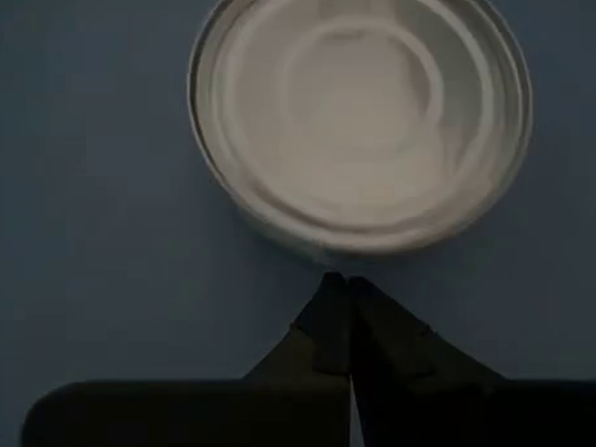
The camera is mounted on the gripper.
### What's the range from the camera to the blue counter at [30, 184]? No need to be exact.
13 cm

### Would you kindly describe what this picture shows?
A dimly lit view shows a round metal can on a plain bluish-grey surface, with dark gripper fingers reaching in from the bottom edge.

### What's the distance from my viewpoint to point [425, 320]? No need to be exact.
12 cm

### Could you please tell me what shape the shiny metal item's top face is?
Its top face is round.

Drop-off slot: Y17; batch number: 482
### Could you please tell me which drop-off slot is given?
Y17

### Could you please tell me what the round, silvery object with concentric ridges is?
A metal can

